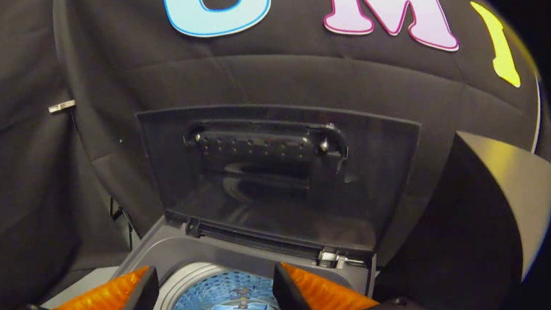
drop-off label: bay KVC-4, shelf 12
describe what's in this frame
A grey top-loading machine with its dark see-through lid open and a blue drum inside sits in front of black cloth with colourful letters, with the gripper's orange fingers at the bottom edge.
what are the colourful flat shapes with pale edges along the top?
cut-out letters
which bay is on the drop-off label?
The bay is KVC-4.
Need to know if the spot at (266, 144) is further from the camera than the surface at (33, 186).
No.
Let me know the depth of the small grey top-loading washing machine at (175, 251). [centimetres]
32.8
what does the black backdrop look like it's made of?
It looks like black fabric.
